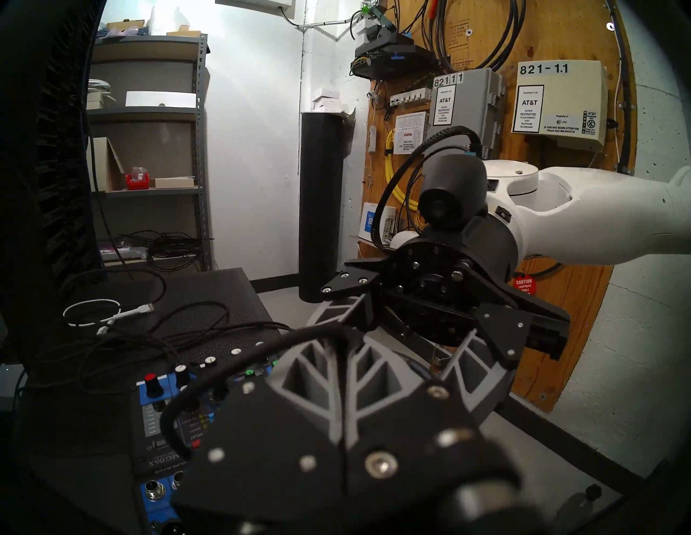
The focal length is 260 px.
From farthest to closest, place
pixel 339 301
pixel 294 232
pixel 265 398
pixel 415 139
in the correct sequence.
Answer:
pixel 294 232 → pixel 415 139 → pixel 339 301 → pixel 265 398

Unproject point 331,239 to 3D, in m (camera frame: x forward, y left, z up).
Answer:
(1.804, 0.084, 0.179)

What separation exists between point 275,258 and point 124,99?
132.6 centimetres

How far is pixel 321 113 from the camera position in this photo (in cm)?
150.8

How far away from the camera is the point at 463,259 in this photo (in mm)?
149

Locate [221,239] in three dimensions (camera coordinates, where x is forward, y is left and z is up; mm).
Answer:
(1645, 793, 167)

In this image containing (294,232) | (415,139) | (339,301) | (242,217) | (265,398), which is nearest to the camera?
(265,398)

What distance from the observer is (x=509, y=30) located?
66.8cm

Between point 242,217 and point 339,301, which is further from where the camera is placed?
point 242,217

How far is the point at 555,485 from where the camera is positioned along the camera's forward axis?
0.650m

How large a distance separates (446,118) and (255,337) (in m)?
0.922

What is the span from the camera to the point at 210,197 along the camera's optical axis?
60.33 inches

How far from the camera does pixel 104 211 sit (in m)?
1.229

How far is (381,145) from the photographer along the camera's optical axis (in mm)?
1343

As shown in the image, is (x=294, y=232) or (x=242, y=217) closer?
(x=242, y=217)

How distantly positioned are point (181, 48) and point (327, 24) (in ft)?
3.078

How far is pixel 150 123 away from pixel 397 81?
52.08 inches

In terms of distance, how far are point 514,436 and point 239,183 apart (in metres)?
1.916

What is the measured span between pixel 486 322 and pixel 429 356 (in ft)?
4.234

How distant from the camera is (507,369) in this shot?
99mm

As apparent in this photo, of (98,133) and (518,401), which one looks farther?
(98,133)

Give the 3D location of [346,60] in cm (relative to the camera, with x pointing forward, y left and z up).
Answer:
(150.2, -1.6, 128.9)

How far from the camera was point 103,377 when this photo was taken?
0.765 feet
